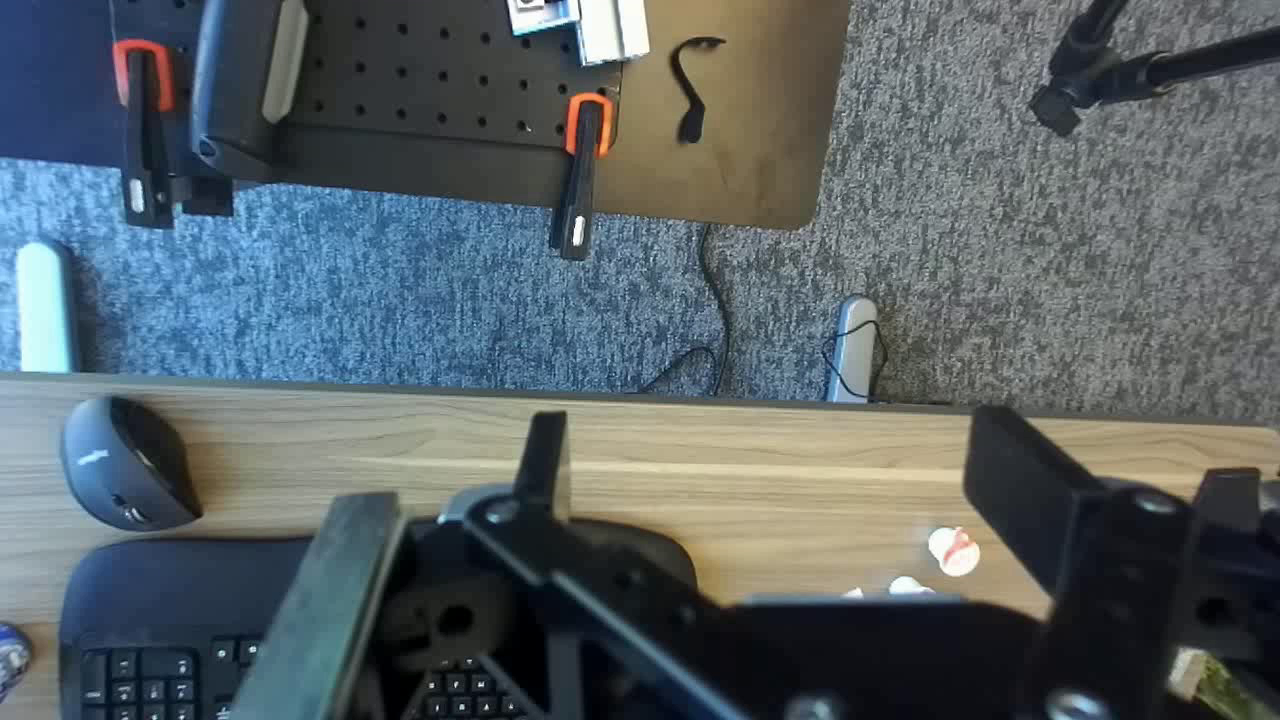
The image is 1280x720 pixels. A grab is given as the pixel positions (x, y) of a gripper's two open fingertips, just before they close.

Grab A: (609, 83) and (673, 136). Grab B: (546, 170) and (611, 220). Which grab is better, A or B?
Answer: B

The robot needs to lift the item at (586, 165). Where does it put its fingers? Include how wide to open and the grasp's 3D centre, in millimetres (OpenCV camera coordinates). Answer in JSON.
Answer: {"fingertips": [[550, 171], [608, 182]], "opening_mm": 39, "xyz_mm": [-39, -122, 488]}

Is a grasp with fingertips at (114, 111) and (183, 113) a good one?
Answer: Yes

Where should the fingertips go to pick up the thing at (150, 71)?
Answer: [[107, 120], [185, 131]]

